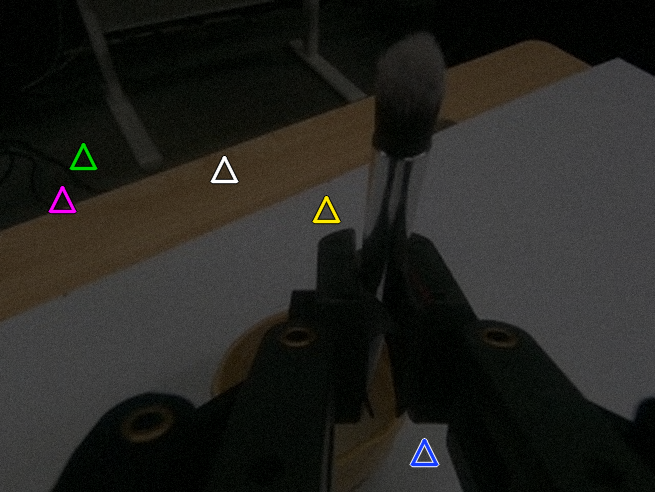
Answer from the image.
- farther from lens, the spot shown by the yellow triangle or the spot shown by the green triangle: the spot shown by the green triangle
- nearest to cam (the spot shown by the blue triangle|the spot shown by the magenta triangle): the spot shown by the blue triangle
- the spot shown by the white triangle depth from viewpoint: 387 millimeters
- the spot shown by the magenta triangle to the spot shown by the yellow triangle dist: 1205 millimeters
